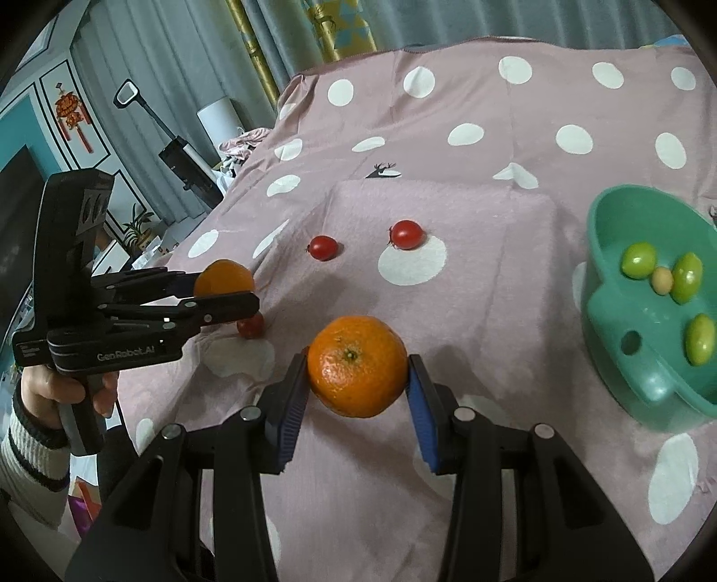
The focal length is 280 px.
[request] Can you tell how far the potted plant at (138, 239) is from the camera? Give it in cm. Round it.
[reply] 167cm
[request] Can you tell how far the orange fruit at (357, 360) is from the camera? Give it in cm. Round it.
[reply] 10cm
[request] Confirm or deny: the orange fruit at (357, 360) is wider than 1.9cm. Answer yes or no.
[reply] Yes
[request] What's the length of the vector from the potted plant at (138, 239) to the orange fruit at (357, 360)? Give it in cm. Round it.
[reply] 244cm
